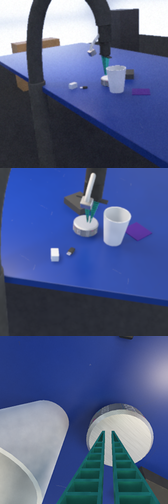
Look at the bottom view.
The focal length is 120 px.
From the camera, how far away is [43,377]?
0.161 meters

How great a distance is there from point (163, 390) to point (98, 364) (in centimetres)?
9.1

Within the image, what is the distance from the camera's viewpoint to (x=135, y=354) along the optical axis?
5.11 inches

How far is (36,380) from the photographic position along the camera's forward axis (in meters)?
0.165

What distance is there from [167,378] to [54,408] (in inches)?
5.75

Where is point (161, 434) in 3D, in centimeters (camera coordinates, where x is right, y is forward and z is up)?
(11.8, 16.2, -2.2)

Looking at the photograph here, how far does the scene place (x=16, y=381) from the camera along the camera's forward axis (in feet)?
0.558

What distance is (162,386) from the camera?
13.6cm

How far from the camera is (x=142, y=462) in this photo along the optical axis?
0.188 metres

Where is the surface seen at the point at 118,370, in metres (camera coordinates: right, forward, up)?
(0.043, 0.140, 0.061)

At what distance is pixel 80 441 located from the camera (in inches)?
7.52

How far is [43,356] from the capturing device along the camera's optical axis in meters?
0.151

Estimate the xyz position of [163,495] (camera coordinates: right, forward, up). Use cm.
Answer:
(13.1, 17.4, -12.5)

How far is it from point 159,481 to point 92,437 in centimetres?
14.3

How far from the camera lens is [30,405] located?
0.135 m
